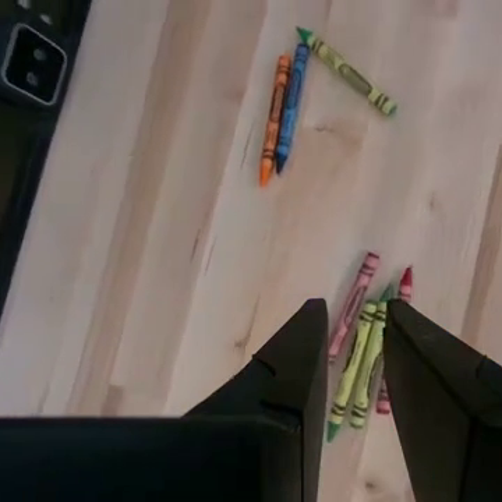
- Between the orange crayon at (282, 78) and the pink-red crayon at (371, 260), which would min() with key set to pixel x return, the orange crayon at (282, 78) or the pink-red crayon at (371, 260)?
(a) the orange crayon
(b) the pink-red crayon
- a
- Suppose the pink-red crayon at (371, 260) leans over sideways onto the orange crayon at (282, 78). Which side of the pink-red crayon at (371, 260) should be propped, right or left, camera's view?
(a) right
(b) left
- b
